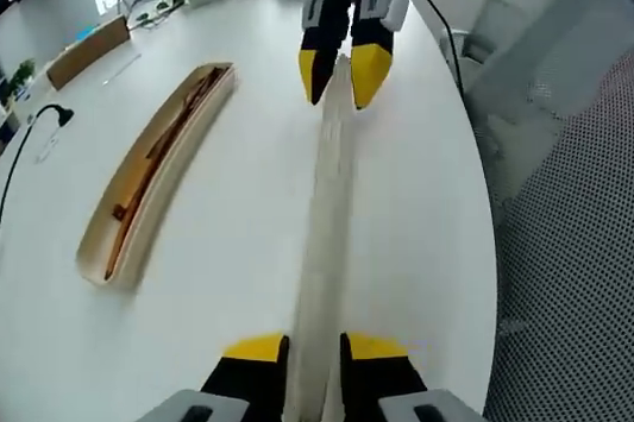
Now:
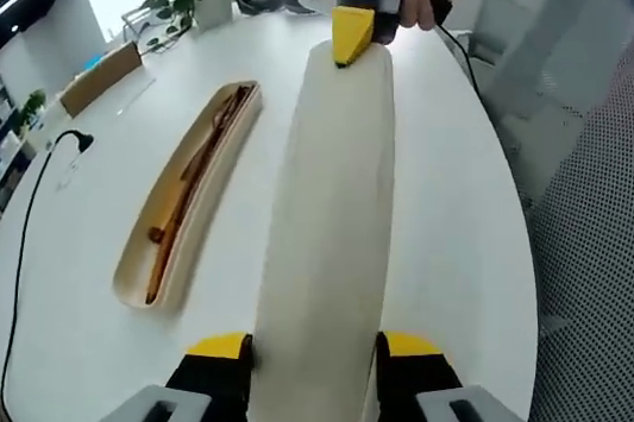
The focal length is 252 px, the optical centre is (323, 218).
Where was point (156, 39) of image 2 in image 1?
[146, 15]
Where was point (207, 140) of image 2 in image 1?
[176, 120]
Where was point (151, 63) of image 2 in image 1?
[139, 38]
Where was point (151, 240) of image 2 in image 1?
[114, 217]
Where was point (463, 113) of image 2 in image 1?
[442, 108]
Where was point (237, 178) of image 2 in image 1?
[200, 159]
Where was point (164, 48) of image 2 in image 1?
[153, 24]
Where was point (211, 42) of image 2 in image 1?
[201, 19]
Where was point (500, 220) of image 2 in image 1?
[467, 220]
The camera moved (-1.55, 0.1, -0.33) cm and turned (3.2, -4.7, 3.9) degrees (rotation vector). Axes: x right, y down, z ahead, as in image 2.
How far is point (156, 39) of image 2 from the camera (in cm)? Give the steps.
In image 1: (146, 15)
Lens distortion: too large to triangulate
Depth by eye ≈ 48.6 cm
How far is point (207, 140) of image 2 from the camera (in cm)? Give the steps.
In image 1: (176, 120)
Lens distortion: too large to triangulate
Depth by eye ≈ 20.5 cm
